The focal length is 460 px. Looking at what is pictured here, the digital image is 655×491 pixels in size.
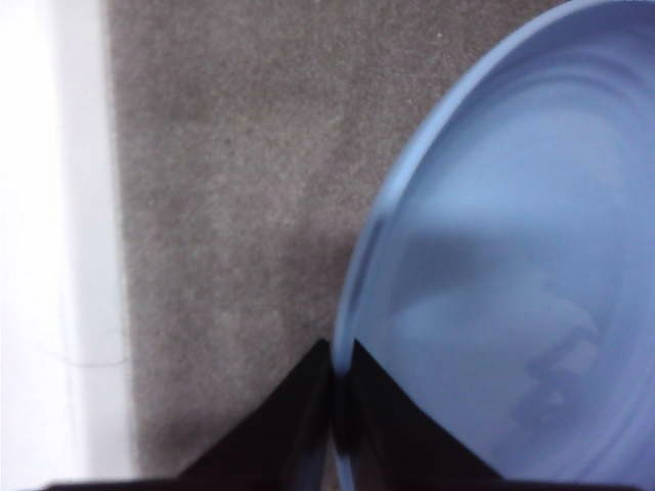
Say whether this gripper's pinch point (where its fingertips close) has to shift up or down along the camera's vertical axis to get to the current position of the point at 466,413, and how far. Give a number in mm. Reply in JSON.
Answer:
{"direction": "down", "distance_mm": 26}

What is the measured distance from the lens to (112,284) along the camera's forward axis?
155 mm

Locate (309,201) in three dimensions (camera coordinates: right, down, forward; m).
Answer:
(-0.009, -0.015, 0.163)

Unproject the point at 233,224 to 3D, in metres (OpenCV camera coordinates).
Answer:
(-0.035, -0.007, 0.160)

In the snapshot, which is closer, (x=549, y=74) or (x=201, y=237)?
(x=549, y=74)

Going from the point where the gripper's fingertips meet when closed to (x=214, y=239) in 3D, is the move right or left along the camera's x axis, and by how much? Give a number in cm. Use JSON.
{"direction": "left", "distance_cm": 4.3}

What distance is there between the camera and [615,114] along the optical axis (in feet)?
0.481

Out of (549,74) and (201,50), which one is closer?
(549,74)

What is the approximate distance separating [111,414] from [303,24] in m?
0.149

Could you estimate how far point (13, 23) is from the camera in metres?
0.141

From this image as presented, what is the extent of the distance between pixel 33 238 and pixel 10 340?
3.4 cm

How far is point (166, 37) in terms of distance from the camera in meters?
0.150

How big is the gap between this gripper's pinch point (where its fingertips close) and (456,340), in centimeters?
4.5

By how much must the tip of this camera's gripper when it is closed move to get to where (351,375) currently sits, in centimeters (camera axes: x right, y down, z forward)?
(0.2, -0.1, -2.4)

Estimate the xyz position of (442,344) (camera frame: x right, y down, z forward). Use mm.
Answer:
(34, 32, 145)

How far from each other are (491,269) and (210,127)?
0.341ft

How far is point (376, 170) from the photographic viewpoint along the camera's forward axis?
0.166 m

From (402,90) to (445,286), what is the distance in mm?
72

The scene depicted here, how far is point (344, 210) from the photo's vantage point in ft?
0.544

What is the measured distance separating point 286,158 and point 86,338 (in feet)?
0.297

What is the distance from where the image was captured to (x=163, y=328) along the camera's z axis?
16.0 centimetres

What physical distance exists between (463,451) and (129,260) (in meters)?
0.125

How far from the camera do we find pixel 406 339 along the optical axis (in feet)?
0.453

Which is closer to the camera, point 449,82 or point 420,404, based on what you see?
point 420,404

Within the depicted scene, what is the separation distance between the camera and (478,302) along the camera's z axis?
149 mm
